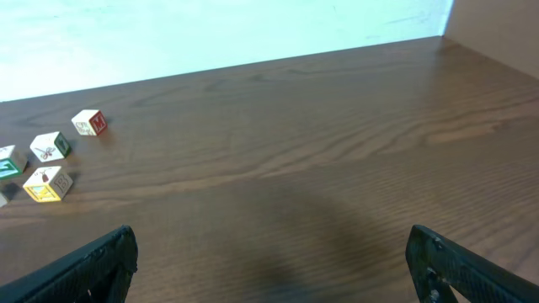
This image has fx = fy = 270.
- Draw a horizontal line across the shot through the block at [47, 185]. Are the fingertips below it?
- Yes.
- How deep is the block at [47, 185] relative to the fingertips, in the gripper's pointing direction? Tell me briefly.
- 19.2 cm or so.
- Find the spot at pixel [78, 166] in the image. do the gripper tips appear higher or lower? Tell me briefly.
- In the image, the gripper tips appear lower than the spot at pixel [78, 166].
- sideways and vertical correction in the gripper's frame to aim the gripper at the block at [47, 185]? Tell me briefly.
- Move 25.3 cm left and 9.4 cm down.
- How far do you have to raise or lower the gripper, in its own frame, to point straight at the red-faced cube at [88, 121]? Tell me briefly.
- Shift 5.8 cm down.
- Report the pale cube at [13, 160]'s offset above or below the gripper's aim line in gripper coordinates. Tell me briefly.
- It's 9.0 cm down.
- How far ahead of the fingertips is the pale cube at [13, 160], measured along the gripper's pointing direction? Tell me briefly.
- 24.7 cm forward.
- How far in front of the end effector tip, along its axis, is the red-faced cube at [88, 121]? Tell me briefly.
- 31.5 cm forward.
